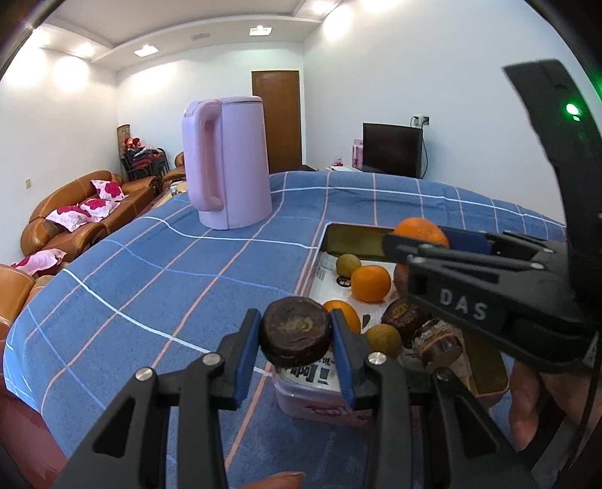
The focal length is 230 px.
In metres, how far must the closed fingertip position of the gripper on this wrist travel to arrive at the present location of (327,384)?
0.06

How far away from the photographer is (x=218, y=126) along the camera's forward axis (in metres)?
0.28

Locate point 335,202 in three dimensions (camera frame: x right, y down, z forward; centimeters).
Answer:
(7.5, -10.0, 40.6)

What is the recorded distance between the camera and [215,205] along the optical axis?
31.9cm

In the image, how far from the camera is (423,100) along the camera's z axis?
3.950 feet

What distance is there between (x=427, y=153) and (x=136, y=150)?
3933 mm

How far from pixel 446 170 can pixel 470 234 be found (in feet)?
5.10

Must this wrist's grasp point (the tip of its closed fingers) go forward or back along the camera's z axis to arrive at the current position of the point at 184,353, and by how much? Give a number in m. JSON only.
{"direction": "forward", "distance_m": 0.029}

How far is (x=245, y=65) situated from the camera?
2952 millimetres

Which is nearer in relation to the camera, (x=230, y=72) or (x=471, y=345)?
(x=471, y=345)

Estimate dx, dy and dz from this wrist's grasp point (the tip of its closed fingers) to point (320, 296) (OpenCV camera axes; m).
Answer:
(0.024, 0.002, 0.082)

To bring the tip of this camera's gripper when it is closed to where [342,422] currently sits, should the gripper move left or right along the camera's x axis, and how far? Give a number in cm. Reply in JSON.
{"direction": "right", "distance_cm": 2.9}

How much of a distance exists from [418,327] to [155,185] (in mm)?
3493

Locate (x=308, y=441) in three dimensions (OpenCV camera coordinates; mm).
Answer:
(8, 111, 106)

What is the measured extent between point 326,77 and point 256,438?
3627 mm

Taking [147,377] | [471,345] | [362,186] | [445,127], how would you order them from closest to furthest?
[147,377]
[471,345]
[362,186]
[445,127]

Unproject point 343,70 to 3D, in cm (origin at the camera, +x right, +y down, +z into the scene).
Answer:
(59.6, -226.7, 207.2)

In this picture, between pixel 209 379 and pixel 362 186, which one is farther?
pixel 362 186

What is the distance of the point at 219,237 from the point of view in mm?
339

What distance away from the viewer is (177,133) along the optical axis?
3.26m

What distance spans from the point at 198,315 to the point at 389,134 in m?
1.88

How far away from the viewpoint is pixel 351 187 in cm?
40.4

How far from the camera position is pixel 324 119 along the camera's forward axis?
9.713ft

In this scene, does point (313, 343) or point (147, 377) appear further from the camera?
point (313, 343)

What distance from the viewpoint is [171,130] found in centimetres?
318.9

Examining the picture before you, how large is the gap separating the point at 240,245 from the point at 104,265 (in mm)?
204

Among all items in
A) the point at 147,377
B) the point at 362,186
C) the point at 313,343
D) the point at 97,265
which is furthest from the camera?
the point at 362,186
